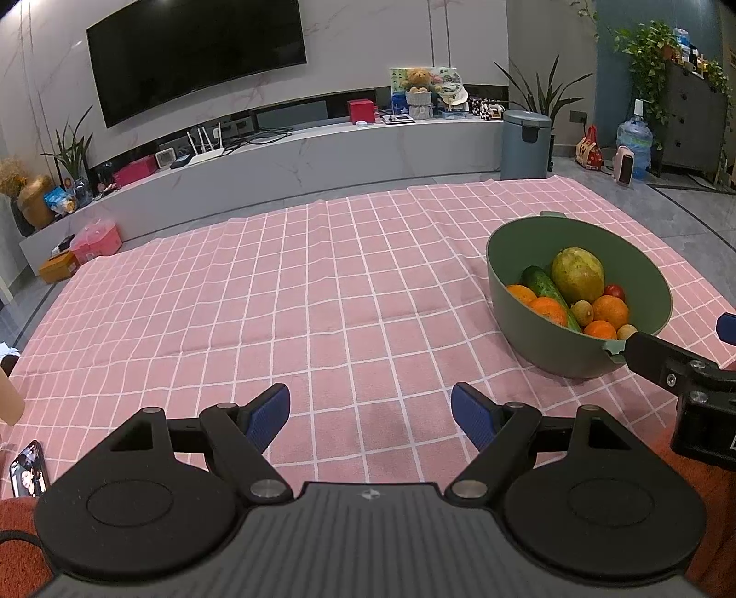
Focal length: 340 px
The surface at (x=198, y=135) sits 1.58 m from the camera.
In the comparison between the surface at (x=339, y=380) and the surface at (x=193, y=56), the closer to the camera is the surface at (x=339, y=380).
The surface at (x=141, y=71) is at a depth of 1.20 m.
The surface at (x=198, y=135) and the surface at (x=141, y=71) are 0.56 m apart.
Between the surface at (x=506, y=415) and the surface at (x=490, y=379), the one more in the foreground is the surface at (x=506, y=415).
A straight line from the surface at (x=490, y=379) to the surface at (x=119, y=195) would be 2.06 m long.
